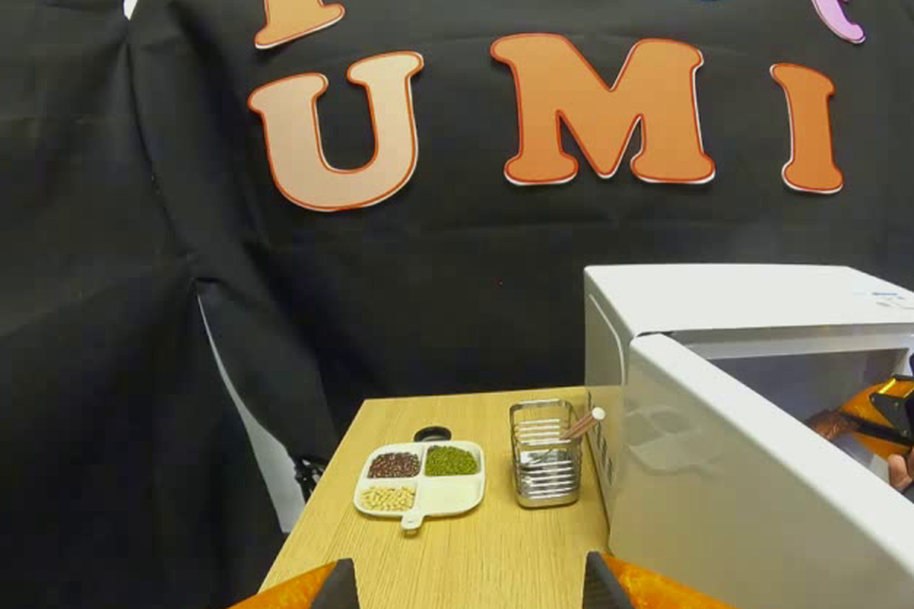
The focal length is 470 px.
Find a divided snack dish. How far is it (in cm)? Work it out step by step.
Location: (438, 495)
Endpoints: (355, 485), (485, 485)
Apparent size = 485 - 355 = 130 px
Physical size ≈ 16.0 cm
Depth = focal length × physical size / apparent size = 470 × 16.0 / 130 = 57.8 cm
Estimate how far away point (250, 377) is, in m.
0.937
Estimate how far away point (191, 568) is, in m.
0.734
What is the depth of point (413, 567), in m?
0.431
